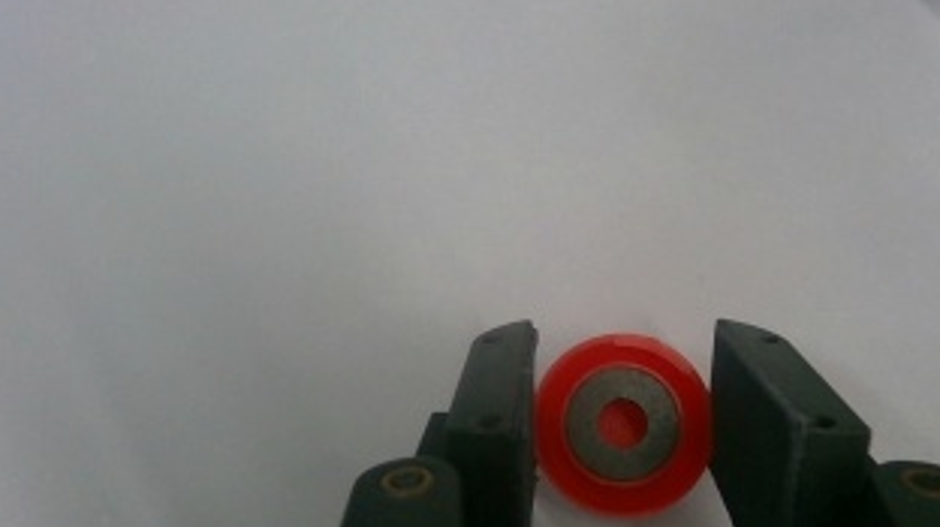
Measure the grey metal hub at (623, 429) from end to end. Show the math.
Real span: about 1.6 cm
Edges: (623, 368), (623, 480)
Apparent span = 480 - 368 = 112 px
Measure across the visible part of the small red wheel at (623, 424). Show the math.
Real span: about 2.5 cm
Edges: (623, 335), (623, 513)
Apparent span = 513 - 335 = 178 px
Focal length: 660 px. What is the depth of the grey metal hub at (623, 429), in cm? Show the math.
Depth = focal length * real span / apparent span = 660 * 1.6 / 112 = 9.4 cm
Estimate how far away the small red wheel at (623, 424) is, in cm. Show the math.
Depth = focal length * real span / apparent span = 660 * 2.5 / 178 = 9.3 cm
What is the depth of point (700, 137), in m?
0.13
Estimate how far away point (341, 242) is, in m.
0.13
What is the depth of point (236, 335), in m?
0.13
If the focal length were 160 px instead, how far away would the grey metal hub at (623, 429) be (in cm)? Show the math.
Depth = focal length * real span / apparent span = 160 * 1.6 / 112 = 2.3 cm
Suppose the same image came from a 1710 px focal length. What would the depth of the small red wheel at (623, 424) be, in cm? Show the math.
Depth = focal length * real span / apparent span = 1710 * 2.5 / 178 = 24.0 cm
